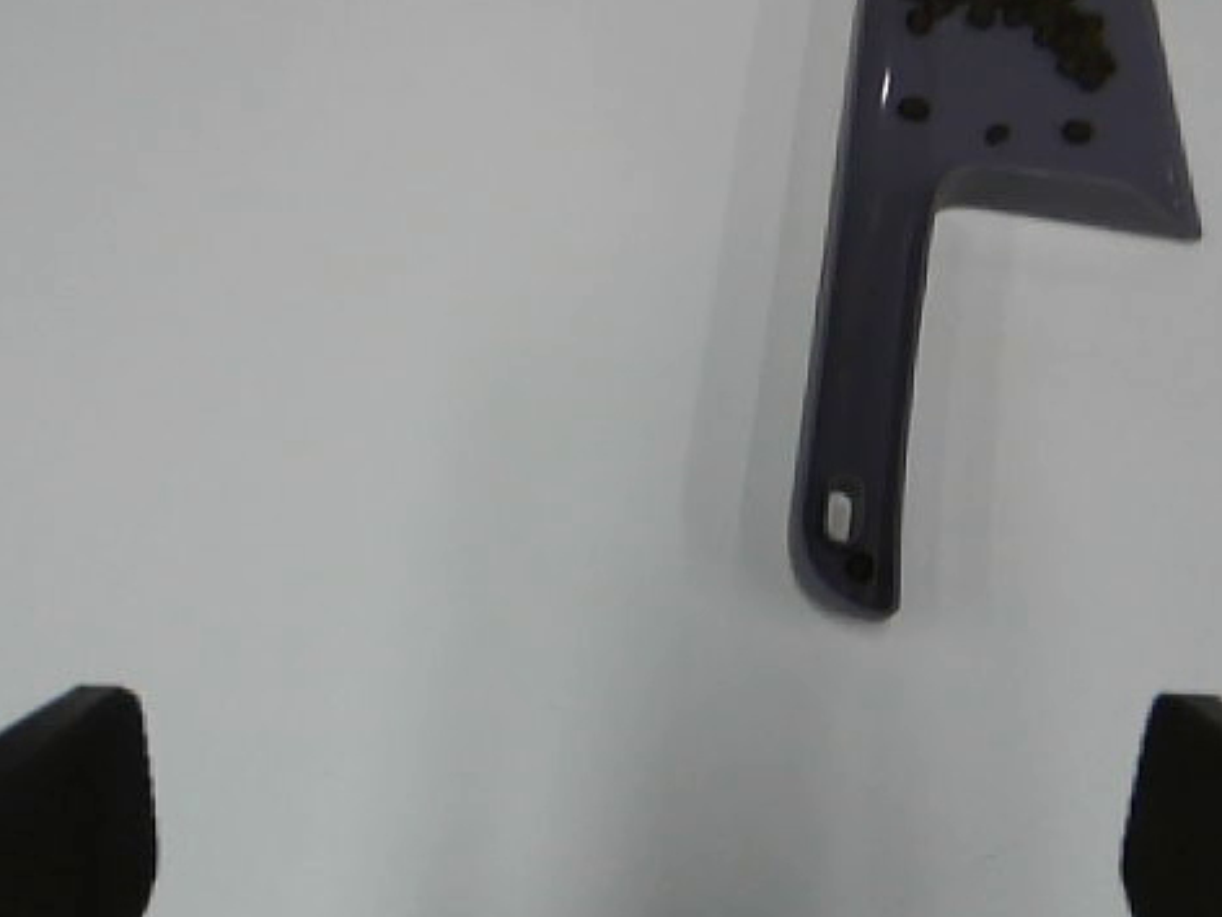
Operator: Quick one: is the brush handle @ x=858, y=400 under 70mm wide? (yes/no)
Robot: yes
